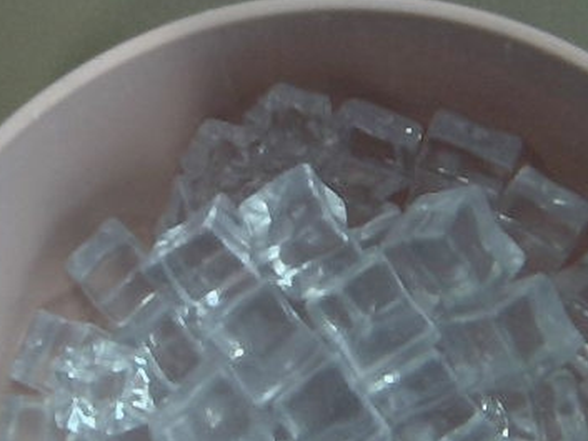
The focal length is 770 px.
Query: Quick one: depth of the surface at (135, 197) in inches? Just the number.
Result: 8.2
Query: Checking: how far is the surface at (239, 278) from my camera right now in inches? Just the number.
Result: 7.6
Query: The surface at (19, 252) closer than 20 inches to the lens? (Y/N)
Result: Y
